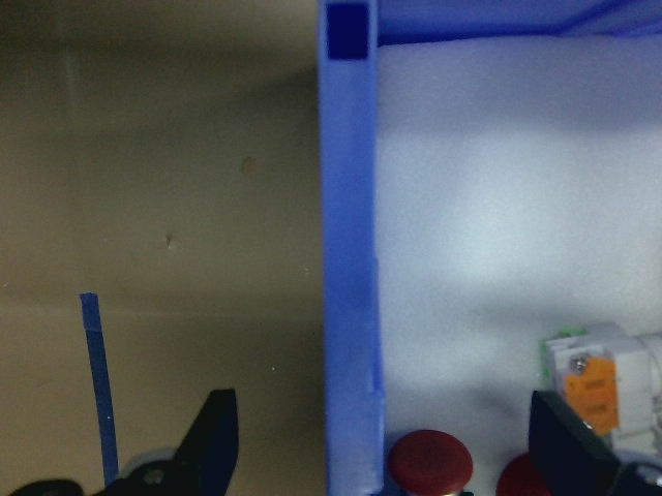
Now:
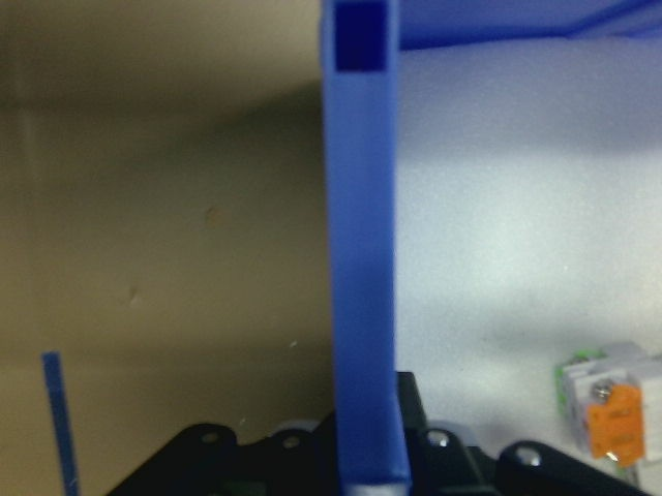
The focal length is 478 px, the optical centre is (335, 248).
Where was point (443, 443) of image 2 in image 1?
moved
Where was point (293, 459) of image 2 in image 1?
on the gripper
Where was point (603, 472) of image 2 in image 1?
on the gripper
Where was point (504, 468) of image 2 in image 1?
on the gripper
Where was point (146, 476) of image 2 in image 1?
on the gripper
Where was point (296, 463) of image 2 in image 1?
on the gripper
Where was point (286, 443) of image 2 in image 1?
on the gripper
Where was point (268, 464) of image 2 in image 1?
on the gripper
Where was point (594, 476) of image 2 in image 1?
on the gripper
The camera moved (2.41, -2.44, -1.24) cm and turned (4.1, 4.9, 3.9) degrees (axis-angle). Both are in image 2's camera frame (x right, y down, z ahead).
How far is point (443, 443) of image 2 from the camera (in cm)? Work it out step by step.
Same point in image 1: it moved, so can't triangulate
Depth by eye: about 11.3 cm
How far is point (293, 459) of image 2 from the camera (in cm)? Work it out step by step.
Same point in image 1: it moves with the camera, so can't triangulate
Depth by eye: about 10.4 cm
